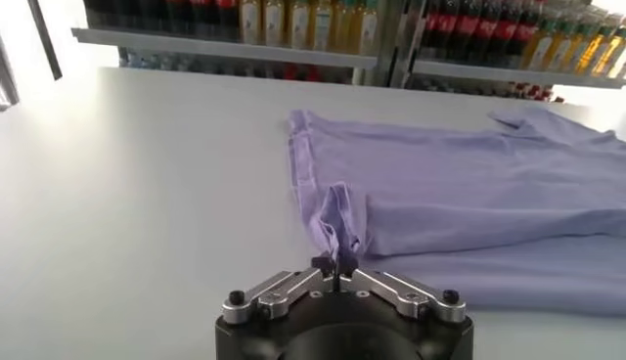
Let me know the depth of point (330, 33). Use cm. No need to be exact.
97 centimetres.
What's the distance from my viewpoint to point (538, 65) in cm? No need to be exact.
110 centimetres.
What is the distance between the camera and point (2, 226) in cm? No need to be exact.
22 centimetres.
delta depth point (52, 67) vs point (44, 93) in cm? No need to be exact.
49 centimetres.
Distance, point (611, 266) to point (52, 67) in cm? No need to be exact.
119 centimetres.
